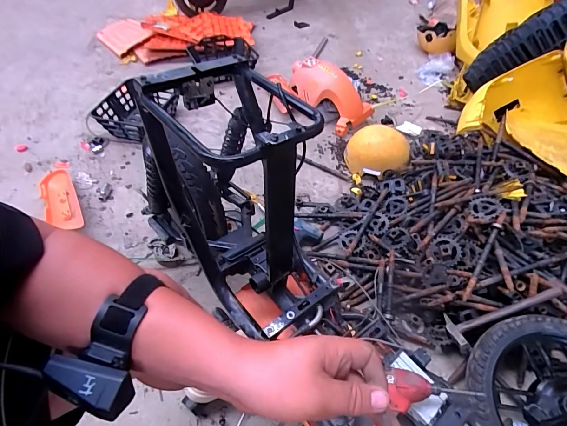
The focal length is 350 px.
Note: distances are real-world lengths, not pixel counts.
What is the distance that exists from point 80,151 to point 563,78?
1826 mm

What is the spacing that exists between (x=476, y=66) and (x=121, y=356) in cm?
173.0

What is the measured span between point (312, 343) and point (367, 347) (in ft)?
0.178

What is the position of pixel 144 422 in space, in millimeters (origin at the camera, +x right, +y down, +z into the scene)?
(-313, 471, 786)

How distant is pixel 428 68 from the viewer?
194.1 cm

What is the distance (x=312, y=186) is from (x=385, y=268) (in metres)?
0.429

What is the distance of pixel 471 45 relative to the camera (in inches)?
73.09

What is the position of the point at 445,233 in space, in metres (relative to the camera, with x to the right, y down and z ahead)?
(0.462, 0.059, 0.996)

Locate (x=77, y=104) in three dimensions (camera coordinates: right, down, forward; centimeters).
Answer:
(-88.6, -46.6, 150.6)

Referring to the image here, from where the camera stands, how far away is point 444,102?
1721mm

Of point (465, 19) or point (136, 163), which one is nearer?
point (136, 163)

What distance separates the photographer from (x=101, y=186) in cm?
121.2

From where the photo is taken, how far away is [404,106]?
167.9 cm

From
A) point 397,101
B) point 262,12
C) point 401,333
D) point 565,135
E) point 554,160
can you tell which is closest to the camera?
point 401,333

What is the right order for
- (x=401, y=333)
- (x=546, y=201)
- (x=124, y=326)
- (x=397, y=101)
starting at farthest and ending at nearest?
(x=397, y=101) → (x=546, y=201) → (x=401, y=333) → (x=124, y=326)

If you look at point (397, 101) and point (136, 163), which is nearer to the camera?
point (136, 163)

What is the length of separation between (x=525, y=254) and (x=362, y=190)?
50.2cm

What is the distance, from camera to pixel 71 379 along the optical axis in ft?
0.898

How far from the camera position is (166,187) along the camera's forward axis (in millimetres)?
624

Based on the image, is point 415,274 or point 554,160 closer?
point 415,274

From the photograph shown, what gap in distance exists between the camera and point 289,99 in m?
0.589

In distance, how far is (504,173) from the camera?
45.61 inches

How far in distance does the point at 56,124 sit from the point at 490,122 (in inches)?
67.85
